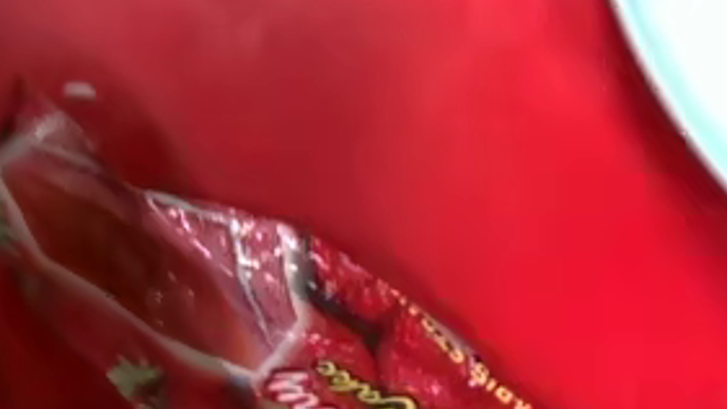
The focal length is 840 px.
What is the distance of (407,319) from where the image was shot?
14.4 centimetres

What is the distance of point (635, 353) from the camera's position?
0.479ft

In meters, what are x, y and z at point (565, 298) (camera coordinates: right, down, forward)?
(0.035, 0.016, 0.148)

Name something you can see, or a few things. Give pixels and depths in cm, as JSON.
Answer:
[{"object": "red wrapper", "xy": [332, 402], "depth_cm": 14.4}]

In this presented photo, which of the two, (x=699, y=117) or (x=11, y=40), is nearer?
(x=699, y=117)

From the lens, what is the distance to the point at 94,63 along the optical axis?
159mm

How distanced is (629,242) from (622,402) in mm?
28

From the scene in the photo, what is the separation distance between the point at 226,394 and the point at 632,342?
0.070 metres

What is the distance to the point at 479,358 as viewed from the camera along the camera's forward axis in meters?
0.145

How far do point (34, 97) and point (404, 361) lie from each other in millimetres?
85

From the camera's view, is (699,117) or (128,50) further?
(128,50)

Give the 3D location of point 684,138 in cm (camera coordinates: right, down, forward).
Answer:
(5.7, -1.2, 14.9)

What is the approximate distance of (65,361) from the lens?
15.4cm

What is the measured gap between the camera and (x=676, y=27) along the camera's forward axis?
0.143 m

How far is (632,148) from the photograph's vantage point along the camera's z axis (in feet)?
0.490

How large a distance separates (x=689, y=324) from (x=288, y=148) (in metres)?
0.077

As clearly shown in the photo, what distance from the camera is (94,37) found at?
0.522ft

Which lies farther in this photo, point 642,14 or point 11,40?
point 11,40
